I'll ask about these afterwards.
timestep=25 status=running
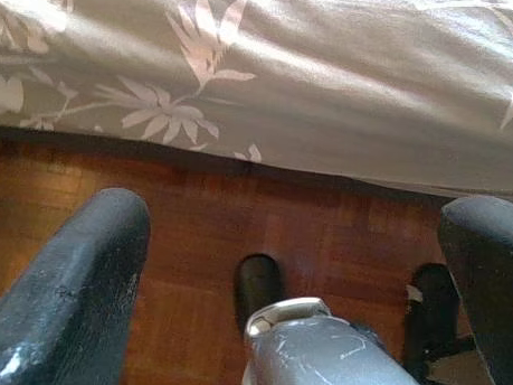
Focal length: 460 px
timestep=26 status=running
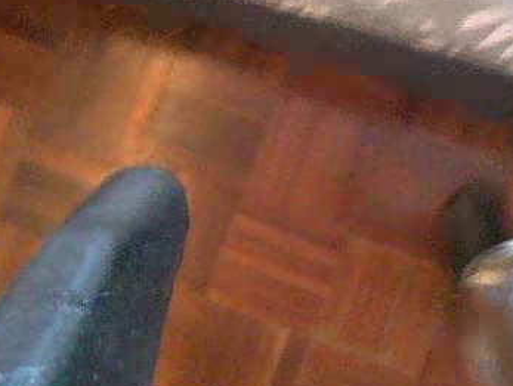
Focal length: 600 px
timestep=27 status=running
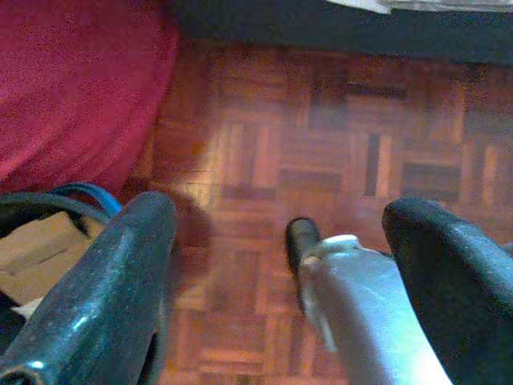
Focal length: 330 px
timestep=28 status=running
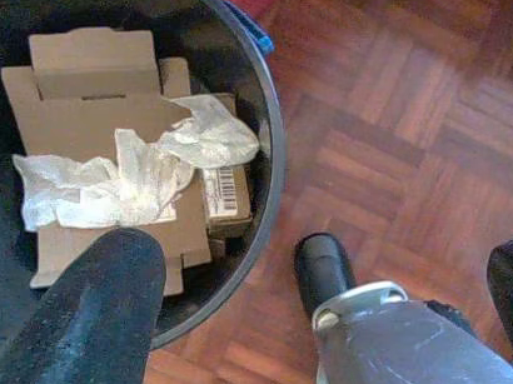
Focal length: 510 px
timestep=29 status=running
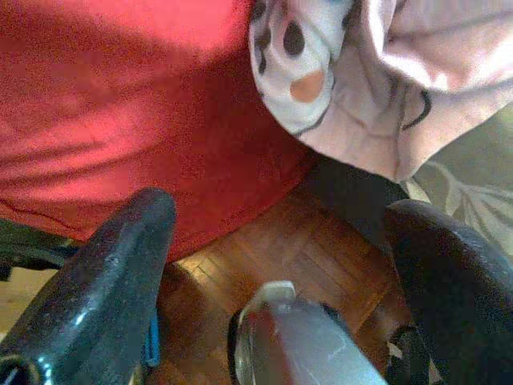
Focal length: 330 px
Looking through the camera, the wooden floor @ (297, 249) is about 0.61 m away.
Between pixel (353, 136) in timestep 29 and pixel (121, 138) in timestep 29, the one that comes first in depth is pixel (121, 138) in timestep 29.
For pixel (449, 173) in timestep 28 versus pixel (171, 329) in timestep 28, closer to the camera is pixel (171, 329) in timestep 28.
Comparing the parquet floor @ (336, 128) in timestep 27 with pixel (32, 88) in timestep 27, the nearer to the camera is pixel (32, 88) in timestep 27.
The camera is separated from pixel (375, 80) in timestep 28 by 0.64 m.
